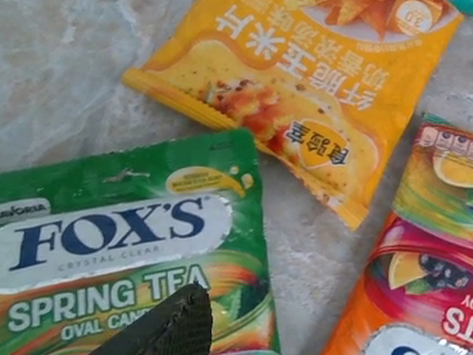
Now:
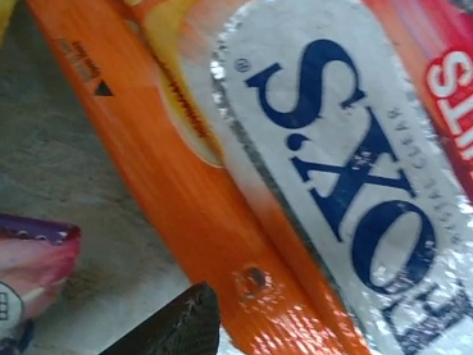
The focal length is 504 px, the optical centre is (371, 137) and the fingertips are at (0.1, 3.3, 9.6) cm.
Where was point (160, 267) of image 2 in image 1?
out of view
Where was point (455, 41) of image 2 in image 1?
[445, 305]
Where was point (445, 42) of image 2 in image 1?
[442, 309]
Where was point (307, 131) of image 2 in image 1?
out of view
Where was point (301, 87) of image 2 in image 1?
out of view
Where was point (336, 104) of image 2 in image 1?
out of view
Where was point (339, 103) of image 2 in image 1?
out of view
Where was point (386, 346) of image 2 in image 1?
out of view
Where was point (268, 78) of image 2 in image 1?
out of view
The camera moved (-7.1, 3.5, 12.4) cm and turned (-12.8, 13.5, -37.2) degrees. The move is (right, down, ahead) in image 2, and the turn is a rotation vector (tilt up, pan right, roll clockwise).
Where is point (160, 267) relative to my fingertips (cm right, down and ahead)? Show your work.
In image 1: out of view, so can't triangulate
Depth ≈ 10.7 cm
Right of the camera = (x - centre x) * depth / focal length = (160 - 371) * 10.7 / 504 = -4.5 cm
Down from the camera = (y - centre y) * depth / focal length = (267 - 137) * 10.7 / 504 = 2.8 cm
Offset = (right, down, depth) - fingertips = (-4.5, 2.8, 10.7) - (0.1, 3.3, 9.6) = (-4.6, -0.5, 1.1) cm
Between the fingers? maybe
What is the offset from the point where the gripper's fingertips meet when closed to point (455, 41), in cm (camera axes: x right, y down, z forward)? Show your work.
In image 1: (445, 305)
Lens distortion: small
With the camera's turn undone = (445, 305) rotated by (12.8, -13.5, 37.2) degrees = (255, 168)
Parallax in x = 255 - 455 = -200 px
Pixels from centre = 255 - 371 = -116 px
Depth = (focal length * move right - pixels from centre * move ahead) / parallax = (504 * (-7.1) - (-116) * 12.4) / (-200) = (-3578.4 - (-1438.4)) / (-200) = -2140 / (-200) = 10.7 cm
Right of the camera = (x - centre x) * depth / focal length = (455 - 371) * 10.7 / 504 = 1.8 cm
Down from the camera = (y - centre y) * depth / focal length = (41 - 137) * 10.7 / 504 = -2.0 cm
Offset = (right, down, depth) - fingertips = (1.8, -2.0, 10.7) - (0.1, 3.3, 9.6) = (1.7, -5.3, 1.1) cm
Between the fingers? no
